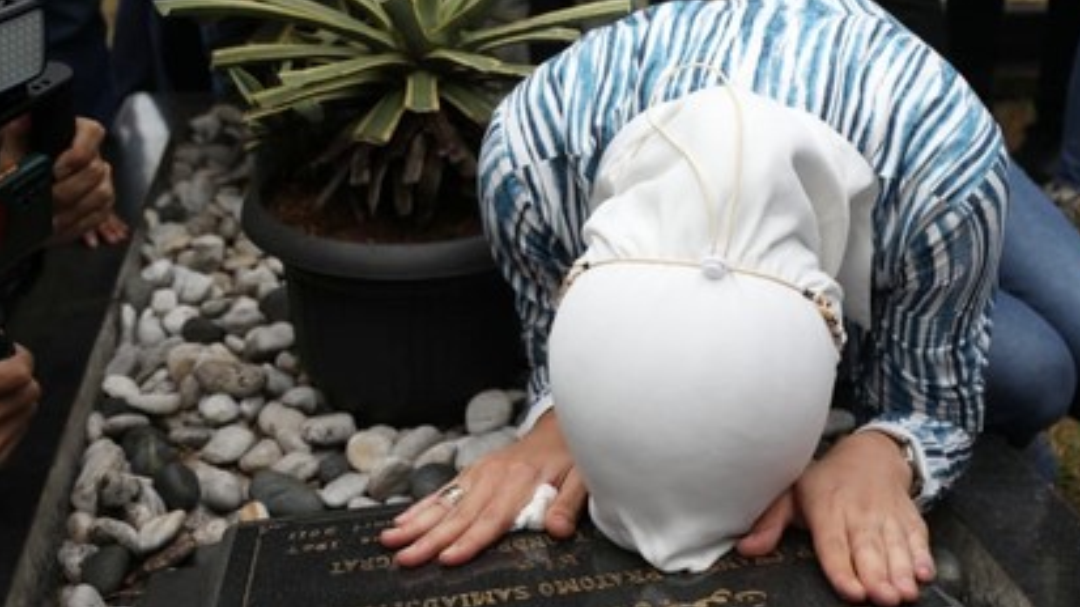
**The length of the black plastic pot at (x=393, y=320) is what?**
about 0.34 m

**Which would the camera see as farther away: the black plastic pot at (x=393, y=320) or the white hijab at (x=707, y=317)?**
the black plastic pot

